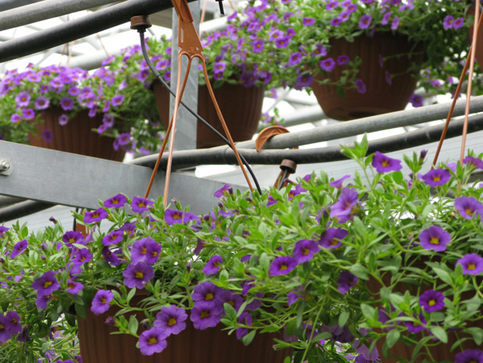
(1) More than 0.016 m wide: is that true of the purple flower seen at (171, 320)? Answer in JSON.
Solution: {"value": true}
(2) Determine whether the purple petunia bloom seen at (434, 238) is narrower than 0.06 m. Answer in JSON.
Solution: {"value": true}
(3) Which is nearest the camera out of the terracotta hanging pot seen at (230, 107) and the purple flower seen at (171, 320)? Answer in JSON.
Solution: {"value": "purple flower"}
